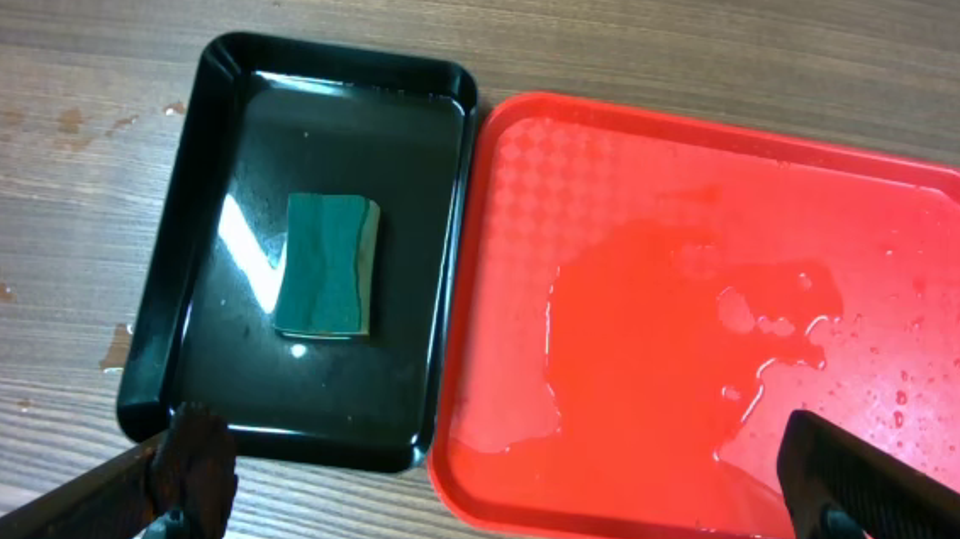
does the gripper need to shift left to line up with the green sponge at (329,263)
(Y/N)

Y

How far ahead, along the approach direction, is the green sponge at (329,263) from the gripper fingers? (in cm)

24.2

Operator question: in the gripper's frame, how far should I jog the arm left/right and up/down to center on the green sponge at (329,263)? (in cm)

11.3 left and 9.3 down

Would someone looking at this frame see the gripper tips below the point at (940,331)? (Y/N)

Y

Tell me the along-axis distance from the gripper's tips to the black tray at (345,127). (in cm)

32.6

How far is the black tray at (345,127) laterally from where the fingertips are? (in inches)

4.6 left

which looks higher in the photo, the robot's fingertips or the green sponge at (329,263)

the green sponge at (329,263)

